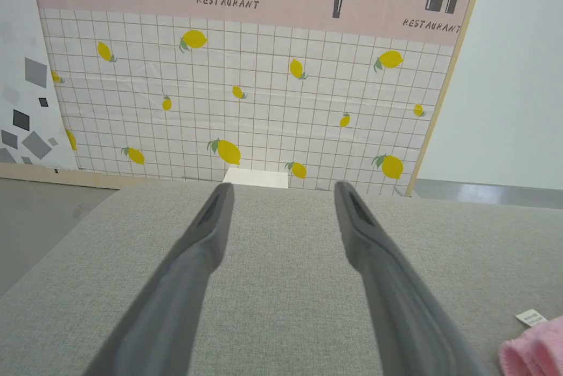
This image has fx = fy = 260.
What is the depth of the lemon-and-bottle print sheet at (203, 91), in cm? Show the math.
Physical span ≈ 125.0 cm
Edges: (57, 91), (440, 91)
Span in pixels = 440 − 57 = 383 px
Depth = focal length × physical span / span in pixels = 260 × 125.0 / 383 = 84.9 cm
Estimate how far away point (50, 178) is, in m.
1.021
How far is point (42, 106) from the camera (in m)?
0.874
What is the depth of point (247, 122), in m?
0.888
